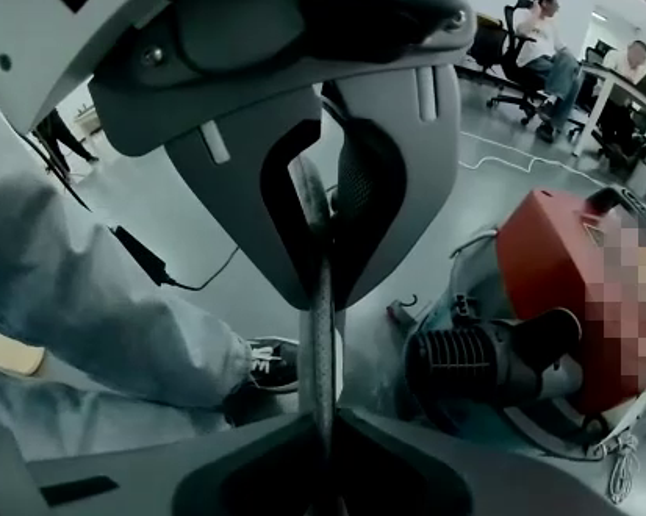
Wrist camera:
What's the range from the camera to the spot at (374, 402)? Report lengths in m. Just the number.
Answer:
0.474
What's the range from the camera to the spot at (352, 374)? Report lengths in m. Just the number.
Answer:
0.516
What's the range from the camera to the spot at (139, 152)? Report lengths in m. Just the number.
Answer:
0.086
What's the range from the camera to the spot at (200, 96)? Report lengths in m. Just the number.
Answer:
0.078
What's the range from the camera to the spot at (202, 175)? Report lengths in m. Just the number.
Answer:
0.099
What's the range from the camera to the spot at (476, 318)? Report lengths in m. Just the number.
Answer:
0.225
